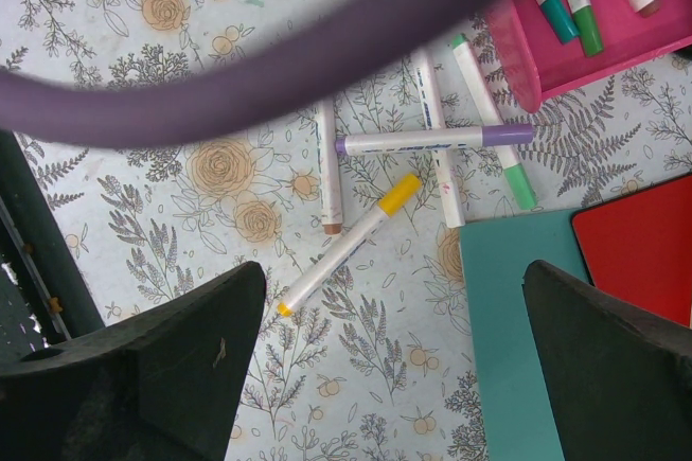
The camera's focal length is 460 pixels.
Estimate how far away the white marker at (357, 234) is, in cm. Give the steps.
True size ≈ 12.2 cm
Edges: (278, 311), (417, 177)
Apparent size = sqrt((417 - 278)^2 + (311 - 177)^2) = 193 px
Depth = focal length * true size / apparent size = 460 * 12.2 / 193 = 29.1 cm
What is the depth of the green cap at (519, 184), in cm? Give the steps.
True size ≈ 3.1 cm
Edges: (512, 166), (530, 209)
Apparent size = sqrt((530 - 512)^2 + (209 - 166)^2) = 47 px
Depth = focal length * true size / apparent size = 460 * 3.1 / 47 = 30.3 cm
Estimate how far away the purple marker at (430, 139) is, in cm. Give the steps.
True size ≈ 12.3 cm
Edges: (336, 145), (534, 133)
Apparent size = sqrt((534 - 336)^2 + (145 - 133)^2) = 198 px
Depth = focal length * true size / apparent size = 460 * 12.3 / 198 = 28.6 cm
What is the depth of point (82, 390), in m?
0.06
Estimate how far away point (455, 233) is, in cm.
30.8
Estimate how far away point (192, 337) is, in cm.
9.7
